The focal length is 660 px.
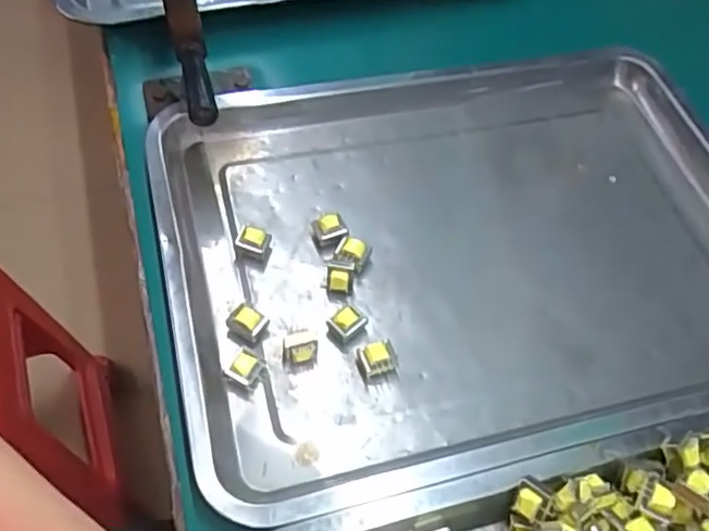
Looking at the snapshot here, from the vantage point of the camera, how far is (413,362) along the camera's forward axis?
15.31 inches

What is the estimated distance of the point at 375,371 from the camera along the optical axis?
375 mm

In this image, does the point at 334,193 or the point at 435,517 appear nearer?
the point at 435,517

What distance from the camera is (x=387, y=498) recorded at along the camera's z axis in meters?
0.322

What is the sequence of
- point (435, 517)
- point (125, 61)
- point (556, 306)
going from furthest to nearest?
point (125, 61), point (556, 306), point (435, 517)

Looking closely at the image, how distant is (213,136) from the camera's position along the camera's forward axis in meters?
0.463

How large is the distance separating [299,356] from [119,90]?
261 millimetres

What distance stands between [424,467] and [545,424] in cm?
7.7

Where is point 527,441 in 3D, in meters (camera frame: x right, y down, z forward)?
(0.092, 0.093, 0.341)

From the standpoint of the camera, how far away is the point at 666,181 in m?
0.472

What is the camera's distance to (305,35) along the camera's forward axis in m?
0.552

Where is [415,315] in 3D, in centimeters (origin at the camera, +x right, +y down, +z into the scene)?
(3.9, 3.2, 41.0)

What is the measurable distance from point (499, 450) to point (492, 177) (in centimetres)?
20.9

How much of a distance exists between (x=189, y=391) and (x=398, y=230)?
0.176 m

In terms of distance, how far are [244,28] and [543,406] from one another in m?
0.374

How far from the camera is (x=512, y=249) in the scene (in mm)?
443

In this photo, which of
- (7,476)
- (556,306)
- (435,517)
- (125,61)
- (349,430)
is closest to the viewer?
(7,476)

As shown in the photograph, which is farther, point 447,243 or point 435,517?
point 447,243

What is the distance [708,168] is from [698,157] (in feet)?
0.036

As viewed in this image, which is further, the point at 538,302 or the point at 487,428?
the point at 538,302

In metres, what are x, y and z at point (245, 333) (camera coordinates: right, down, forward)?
(-0.064, 0.040, 0.381)

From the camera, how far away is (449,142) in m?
0.485

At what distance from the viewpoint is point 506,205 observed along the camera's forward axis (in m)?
0.461
